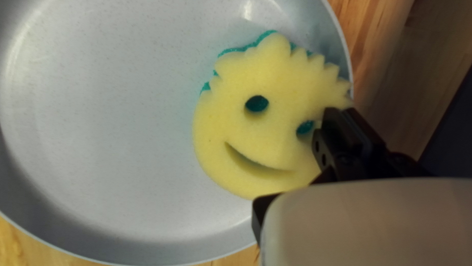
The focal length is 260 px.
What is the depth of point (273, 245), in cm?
6.6
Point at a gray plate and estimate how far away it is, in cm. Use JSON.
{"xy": [109, 192], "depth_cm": 20.5}
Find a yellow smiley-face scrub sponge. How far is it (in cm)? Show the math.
Position in the image: (272, 88)
Edge pixels: (230, 192), (301, 48)
Size in the image = √((301 − 230)² + (192 − 48)²) = 161 px
True size ≈ 9.7 cm
Distance from the camera = focal length × true size ÷ size in the image = 260 × 9.7 ÷ 161 = 15.7 cm
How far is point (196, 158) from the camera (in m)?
0.206
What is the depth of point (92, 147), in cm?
18.4
